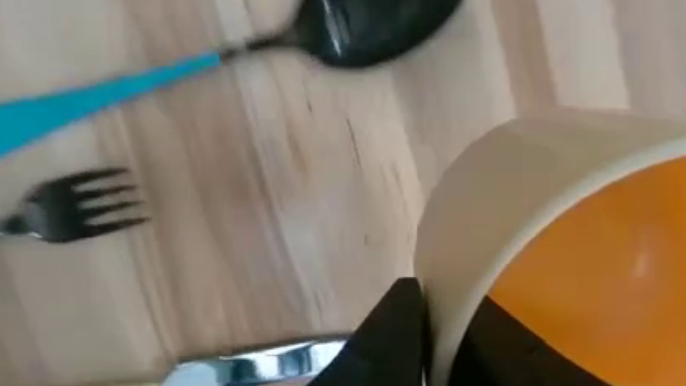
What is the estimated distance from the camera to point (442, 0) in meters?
0.178

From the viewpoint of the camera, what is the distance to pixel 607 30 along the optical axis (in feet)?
0.665

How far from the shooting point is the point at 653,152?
0.231 feet

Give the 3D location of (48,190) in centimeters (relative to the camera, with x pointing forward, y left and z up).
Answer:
(21.7, 11.6, 0.1)

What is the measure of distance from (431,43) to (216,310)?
139mm

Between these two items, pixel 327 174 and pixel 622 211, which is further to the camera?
pixel 327 174

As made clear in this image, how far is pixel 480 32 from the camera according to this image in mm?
204

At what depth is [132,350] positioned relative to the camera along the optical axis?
228 millimetres

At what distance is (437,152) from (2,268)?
18.3 centimetres

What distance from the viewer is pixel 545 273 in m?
0.153

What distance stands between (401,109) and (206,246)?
0.316 ft

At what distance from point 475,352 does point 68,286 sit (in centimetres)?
20.3

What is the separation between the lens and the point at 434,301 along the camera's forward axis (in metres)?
0.088

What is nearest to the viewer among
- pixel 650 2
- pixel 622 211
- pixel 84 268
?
pixel 622 211

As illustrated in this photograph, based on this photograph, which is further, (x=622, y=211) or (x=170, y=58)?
(x=170, y=58)

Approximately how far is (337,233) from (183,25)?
0.327 feet

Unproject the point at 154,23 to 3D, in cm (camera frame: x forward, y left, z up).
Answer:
(20.7, 7.1, 6.4)

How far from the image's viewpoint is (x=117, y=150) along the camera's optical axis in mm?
215

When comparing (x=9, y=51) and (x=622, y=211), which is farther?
(x=9, y=51)

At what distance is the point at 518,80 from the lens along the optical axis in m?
0.207

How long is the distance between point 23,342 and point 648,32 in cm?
28.4

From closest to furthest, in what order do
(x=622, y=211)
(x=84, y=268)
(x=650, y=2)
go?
1. (x=622, y=211)
2. (x=650, y=2)
3. (x=84, y=268)

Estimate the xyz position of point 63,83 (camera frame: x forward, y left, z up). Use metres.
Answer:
(0.211, 0.107, 0.042)
